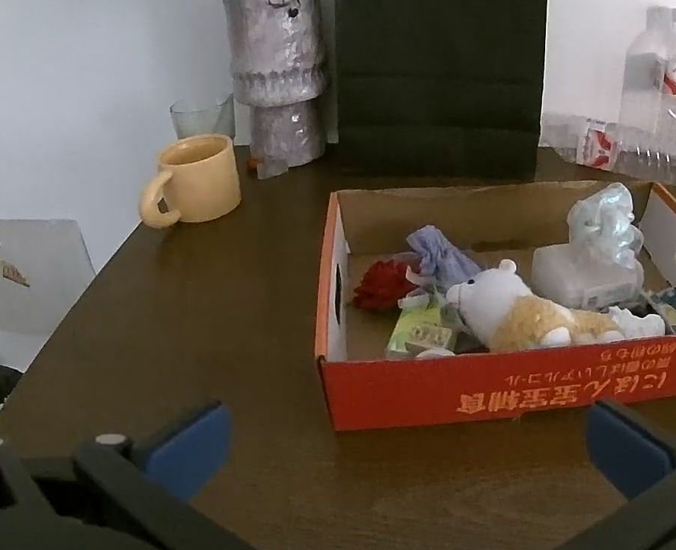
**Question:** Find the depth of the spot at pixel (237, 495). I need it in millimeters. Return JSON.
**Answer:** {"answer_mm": 350}

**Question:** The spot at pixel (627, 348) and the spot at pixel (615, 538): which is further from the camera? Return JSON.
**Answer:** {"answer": "spot at pixel (627, 348)"}

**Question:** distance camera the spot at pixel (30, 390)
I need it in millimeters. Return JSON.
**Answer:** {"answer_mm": 447}

